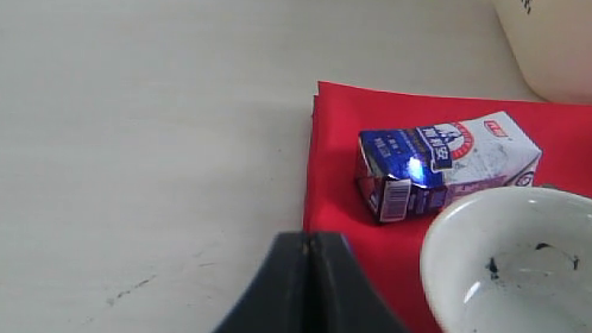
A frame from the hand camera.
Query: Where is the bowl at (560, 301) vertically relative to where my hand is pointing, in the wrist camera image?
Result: Shift 0.126 m down to line up.
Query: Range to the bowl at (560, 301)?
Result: Roughly 0.309 m from the viewpoint.
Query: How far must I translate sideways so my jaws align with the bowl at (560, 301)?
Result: Something like 0.131 m to the right.
